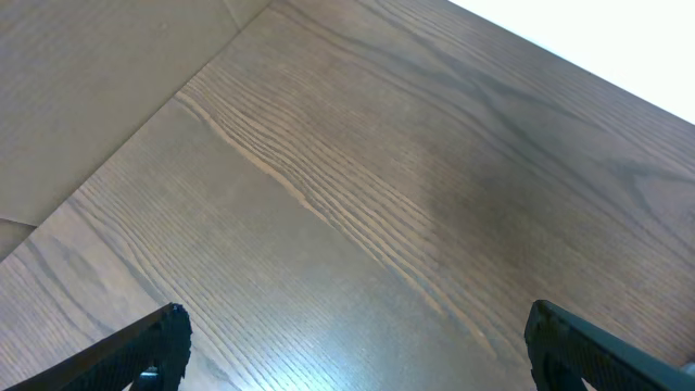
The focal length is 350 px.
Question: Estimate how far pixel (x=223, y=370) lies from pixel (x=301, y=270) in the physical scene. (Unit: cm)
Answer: 13.1 centimeters.

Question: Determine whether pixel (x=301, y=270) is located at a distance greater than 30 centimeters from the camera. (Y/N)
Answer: Y.

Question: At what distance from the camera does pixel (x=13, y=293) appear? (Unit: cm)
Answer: 42.1 centimeters.

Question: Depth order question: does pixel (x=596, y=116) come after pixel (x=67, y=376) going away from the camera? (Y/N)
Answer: Y.

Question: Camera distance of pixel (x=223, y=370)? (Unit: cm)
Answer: 36.9 centimeters.

